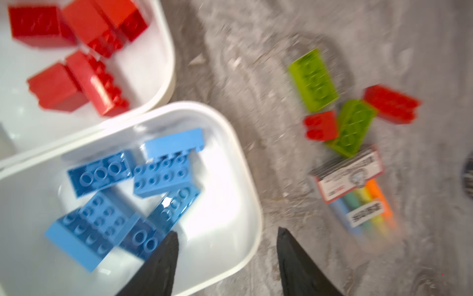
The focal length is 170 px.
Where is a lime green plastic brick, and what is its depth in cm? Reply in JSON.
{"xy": [308, 70], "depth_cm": 20.7}
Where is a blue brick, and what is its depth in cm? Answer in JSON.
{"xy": [109, 170], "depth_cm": 18.5}
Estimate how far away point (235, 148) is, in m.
0.154
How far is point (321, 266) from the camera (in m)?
0.245
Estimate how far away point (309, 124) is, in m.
0.213
